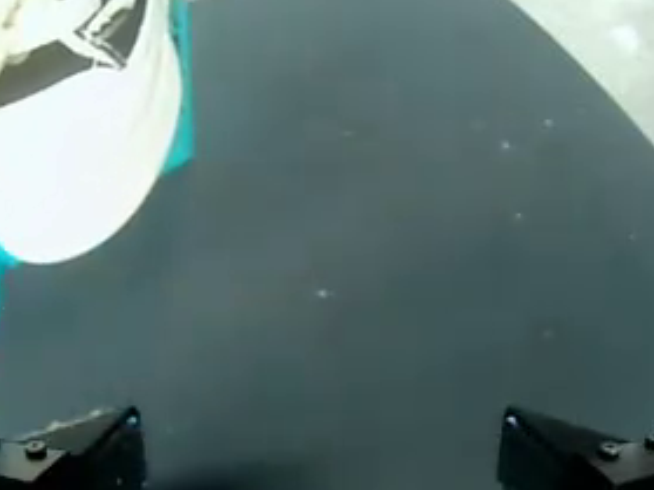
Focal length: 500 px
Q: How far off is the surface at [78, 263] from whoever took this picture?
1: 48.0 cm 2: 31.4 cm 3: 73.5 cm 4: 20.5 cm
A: 1
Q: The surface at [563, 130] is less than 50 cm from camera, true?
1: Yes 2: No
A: 1
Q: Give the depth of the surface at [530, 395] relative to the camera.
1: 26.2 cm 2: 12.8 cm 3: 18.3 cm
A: 1
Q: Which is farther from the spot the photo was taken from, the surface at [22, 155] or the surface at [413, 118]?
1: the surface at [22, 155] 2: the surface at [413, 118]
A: 2
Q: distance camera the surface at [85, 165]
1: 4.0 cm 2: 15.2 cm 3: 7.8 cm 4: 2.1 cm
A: 2
